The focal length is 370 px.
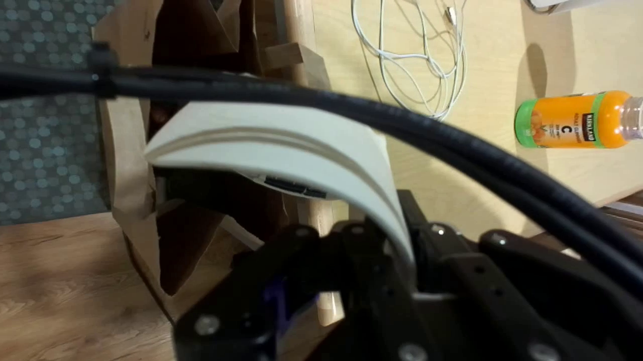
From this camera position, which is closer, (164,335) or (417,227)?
(417,227)

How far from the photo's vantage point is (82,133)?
1.924 feet

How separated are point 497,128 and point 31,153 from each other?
756mm

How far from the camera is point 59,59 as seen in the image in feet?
1.838

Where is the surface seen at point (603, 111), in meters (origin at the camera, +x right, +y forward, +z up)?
(0.414, 0.545, 0.104)

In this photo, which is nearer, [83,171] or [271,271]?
[271,271]

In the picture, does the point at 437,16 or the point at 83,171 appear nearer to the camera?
the point at 437,16

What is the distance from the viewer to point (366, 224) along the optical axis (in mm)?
131

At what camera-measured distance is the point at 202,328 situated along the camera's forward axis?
0.084 meters

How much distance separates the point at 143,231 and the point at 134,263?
2.813ft

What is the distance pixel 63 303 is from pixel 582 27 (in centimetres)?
143.4

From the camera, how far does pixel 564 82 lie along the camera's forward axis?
2.434 ft

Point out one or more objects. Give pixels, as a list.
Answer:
- black cable [251, 90]

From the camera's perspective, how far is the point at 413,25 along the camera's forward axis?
0.525 meters

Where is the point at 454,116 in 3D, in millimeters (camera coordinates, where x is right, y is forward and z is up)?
(209, 586, 105)

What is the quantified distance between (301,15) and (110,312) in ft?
3.449

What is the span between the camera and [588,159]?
2.683ft

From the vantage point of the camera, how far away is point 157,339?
1.160m
